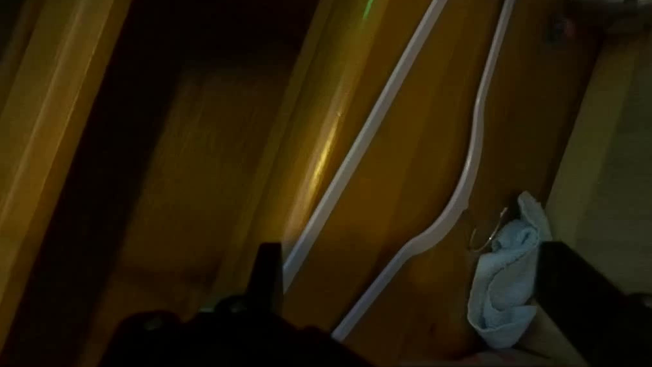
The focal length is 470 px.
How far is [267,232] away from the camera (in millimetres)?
270

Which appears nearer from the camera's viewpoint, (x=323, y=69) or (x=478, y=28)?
(x=323, y=69)

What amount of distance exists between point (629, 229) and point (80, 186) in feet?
1.79

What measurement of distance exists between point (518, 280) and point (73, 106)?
0.43 meters

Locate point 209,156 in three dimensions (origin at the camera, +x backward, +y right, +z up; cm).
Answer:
(-50.2, -12.3, 2.9)

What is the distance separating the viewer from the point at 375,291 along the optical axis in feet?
1.06

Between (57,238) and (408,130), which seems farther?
(57,238)

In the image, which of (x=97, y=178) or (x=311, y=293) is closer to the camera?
(x=311, y=293)

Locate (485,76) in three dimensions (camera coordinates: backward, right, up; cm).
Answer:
(-37.1, 12.4, 8.3)

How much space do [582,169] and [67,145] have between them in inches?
20.31

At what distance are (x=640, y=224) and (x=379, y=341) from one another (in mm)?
331

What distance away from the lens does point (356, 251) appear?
308 millimetres

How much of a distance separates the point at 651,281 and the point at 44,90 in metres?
0.56

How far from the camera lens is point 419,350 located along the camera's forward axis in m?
0.41

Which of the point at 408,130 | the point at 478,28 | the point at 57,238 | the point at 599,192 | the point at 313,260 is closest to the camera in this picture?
the point at 313,260

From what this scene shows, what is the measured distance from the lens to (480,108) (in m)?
0.37

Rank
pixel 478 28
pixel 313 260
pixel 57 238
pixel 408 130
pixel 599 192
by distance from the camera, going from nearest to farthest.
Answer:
pixel 313 260 < pixel 408 130 < pixel 478 28 < pixel 57 238 < pixel 599 192

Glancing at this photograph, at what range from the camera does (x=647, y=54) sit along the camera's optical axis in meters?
0.54

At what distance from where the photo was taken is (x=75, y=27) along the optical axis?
0.926ft

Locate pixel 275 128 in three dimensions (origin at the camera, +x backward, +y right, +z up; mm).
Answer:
(-303, -32, 35)

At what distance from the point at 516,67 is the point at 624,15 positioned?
173mm

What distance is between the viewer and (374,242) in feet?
1.05

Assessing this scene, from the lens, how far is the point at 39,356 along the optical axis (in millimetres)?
423
